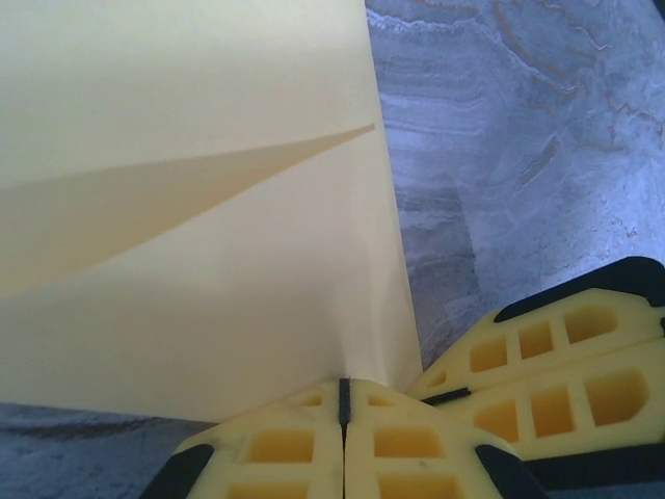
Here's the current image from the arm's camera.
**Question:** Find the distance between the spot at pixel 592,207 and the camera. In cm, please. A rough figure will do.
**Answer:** around 16 cm

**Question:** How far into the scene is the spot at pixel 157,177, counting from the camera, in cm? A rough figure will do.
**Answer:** around 6 cm

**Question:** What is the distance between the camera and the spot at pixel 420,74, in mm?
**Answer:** around 95 mm

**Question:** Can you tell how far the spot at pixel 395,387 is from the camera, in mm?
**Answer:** around 105 mm

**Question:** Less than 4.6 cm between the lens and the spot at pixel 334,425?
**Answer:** no

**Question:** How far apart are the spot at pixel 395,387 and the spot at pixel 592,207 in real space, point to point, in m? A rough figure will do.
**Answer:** around 0.11 m

